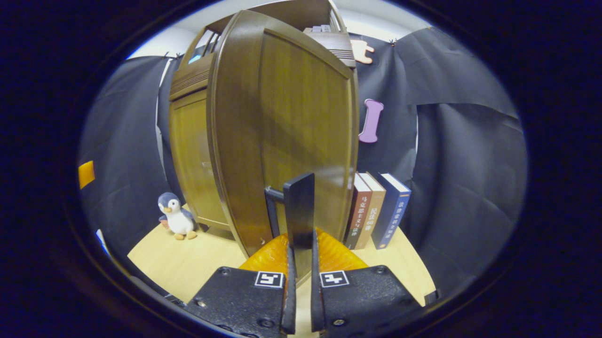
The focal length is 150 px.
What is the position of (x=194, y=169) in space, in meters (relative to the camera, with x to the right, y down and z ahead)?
(-0.329, -0.010, 0.374)

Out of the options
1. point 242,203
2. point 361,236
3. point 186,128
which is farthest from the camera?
point 361,236

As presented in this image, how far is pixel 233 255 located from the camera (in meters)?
0.42

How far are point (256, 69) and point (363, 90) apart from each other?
87.2 cm

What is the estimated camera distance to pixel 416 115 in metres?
0.70

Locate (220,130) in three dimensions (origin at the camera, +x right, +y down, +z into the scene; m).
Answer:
(-0.060, -0.035, 0.096)

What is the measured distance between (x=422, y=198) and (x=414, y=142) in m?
0.42

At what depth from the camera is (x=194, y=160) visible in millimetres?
362

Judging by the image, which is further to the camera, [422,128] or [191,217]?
[422,128]

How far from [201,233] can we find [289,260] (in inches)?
25.49

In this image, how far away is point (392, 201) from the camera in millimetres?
377

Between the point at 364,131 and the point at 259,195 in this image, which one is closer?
the point at 259,195

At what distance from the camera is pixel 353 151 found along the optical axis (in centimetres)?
30.5

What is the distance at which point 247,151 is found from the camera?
121 mm

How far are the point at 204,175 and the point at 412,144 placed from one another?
1135 mm

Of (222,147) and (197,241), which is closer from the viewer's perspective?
(222,147)

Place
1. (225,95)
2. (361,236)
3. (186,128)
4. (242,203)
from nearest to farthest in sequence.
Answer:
(225,95) → (242,203) → (186,128) → (361,236)

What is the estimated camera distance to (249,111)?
113mm

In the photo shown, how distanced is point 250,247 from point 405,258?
20.70 inches

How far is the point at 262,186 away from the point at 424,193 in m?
0.97

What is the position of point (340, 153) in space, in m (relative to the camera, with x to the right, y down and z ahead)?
(0.072, -0.041, 0.272)

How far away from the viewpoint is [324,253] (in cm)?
9.5

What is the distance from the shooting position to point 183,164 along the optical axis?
0.37 meters
